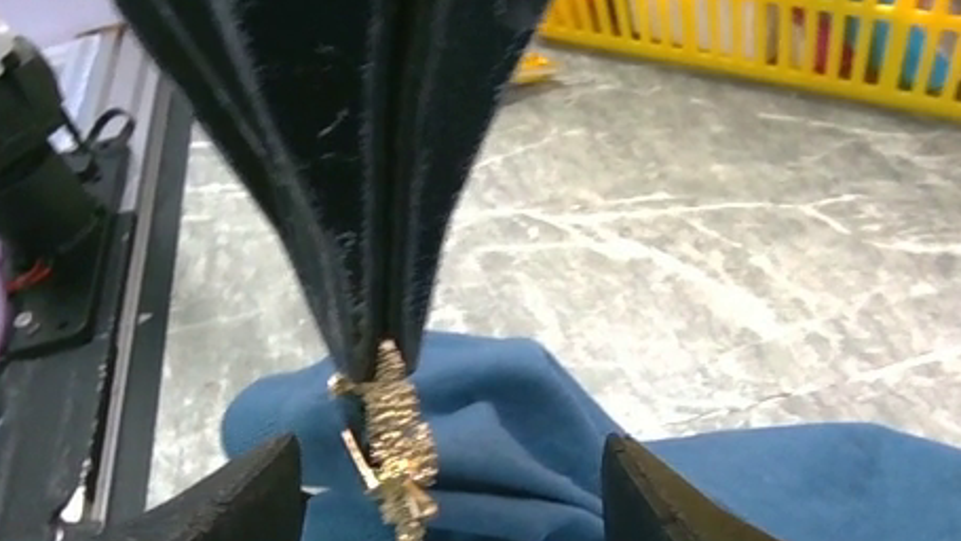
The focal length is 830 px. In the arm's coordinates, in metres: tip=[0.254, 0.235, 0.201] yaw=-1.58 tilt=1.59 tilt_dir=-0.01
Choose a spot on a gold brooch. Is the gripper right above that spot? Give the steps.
Gold brooch: pixel (400, 468)
Where the gripper would land: (448, 451)
Error right in the picture ≈ -0.007 m
Error up in the picture ≈ -0.007 m
Picture right, in the arm's axes = (cos(yaw), sin(yaw)) = (cos(-1.58), sin(-1.58)) = (-0.009, -1.000)
Picture up, in the arm's axes = (-sin(yaw), cos(yaw)) = (1.000, -0.009)
Move = error right × picture right + error up × picture up = -0.007 × (-0.009, -1.000) + (-0.007) × (1.000, -0.009) = (-0.007, 0.007) m
New position = tip + move = (0.254, 0.235) + (-0.007, 0.007) = (0.247, 0.242) m
Distance to move = √((-0.007)² + 0.007²) = 0.010 m
Lined up (within 0.02 m)? 0.010 < 0.02, so yes
